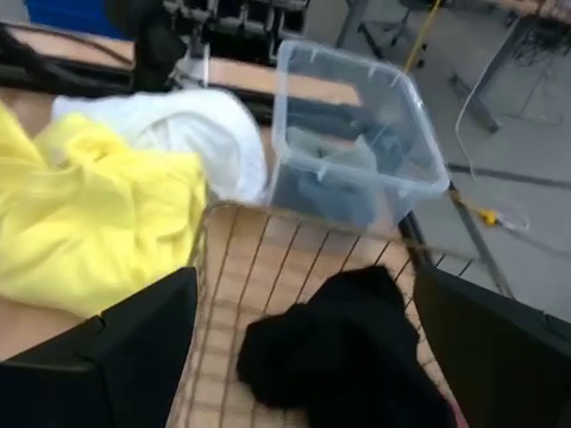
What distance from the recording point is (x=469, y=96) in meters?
2.813

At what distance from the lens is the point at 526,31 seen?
97.61 inches

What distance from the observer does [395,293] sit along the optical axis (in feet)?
1.241

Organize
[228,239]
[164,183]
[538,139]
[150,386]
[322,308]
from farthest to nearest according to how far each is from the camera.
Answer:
1. [538,139]
2. [228,239]
3. [164,183]
4. [322,308]
5. [150,386]

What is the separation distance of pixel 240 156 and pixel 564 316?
6.191 ft

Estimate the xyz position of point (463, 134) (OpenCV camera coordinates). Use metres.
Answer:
(1.163, -0.518, 2.575)

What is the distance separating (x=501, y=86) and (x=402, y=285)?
3.424m

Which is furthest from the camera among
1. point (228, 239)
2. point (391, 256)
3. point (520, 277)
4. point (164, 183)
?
point (520, 277)

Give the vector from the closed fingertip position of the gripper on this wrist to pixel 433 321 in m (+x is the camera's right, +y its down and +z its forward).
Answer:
(0.032, 0.008, -0.012)

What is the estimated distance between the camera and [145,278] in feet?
1.105

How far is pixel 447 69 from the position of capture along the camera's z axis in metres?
3.198

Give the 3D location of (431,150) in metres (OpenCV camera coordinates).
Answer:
(0.158, -0.069, 0.427)

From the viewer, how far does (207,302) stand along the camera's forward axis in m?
0.400

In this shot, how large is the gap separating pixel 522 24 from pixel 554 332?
304.3 centimetres

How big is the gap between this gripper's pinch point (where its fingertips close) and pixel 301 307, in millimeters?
231

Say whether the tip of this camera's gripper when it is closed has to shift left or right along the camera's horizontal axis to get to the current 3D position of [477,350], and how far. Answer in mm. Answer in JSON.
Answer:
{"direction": "right", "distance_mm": 34}

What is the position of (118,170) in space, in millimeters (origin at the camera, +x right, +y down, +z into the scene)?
(-162, -42, 364)

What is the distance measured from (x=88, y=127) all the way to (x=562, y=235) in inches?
96.30

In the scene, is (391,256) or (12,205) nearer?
(12,205)

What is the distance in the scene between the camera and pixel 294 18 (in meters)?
2.100

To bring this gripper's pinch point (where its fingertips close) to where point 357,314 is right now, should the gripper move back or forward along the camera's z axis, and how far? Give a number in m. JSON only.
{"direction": "forward", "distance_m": 0.208}

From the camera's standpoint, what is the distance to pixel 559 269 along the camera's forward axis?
1.944 meters

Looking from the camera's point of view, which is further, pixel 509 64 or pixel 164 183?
pixel 509 64

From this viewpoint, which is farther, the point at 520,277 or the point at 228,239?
the point at 520,277

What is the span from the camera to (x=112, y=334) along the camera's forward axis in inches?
2.53

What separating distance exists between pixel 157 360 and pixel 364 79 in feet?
1.772

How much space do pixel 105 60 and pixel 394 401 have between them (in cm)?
64.1
